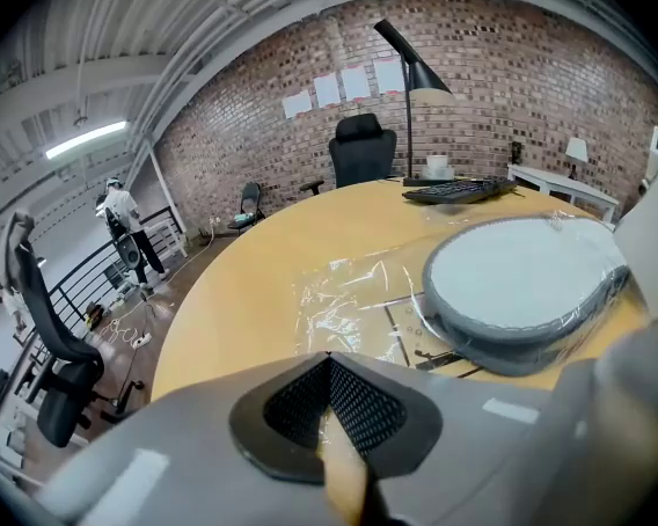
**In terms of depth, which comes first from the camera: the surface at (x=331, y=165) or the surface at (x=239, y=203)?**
surface at (x=331, y=165)

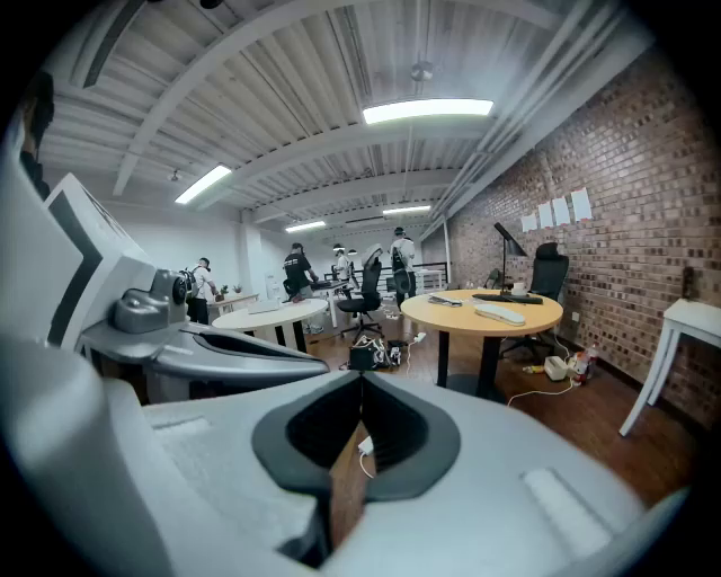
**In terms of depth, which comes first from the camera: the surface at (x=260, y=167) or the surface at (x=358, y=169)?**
surface at (x=260, y=167)

